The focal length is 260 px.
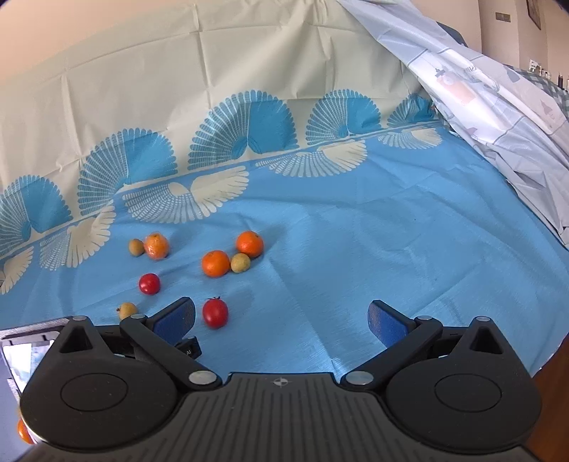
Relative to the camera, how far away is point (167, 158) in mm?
477

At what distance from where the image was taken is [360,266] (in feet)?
1.061

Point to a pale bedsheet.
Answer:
(498, 117)

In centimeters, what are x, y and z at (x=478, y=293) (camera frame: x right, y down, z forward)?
(24.3, 6.7, 25.9)

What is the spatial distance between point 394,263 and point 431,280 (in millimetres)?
56

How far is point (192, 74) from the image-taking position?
47.6 centimetres

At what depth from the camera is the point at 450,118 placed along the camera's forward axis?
64.7cm

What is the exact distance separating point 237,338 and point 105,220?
0.394 metres

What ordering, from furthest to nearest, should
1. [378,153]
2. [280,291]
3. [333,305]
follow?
[378,153]
[280,291]
[333,305]

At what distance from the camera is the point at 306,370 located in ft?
0.736

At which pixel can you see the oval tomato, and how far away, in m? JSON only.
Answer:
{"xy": [214, 311], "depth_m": 0.274}

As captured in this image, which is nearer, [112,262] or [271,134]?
[112,262]

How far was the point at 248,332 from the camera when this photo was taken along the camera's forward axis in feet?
0.882

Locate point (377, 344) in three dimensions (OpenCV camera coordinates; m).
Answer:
(0.093, 0.104, 0.236)

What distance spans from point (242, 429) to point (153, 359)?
3.6 centimetres

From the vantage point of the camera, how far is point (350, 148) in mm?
593

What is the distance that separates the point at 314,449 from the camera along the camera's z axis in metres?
0.036

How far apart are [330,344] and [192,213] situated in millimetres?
337

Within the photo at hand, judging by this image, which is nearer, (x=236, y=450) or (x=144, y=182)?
(x=236, y=450)
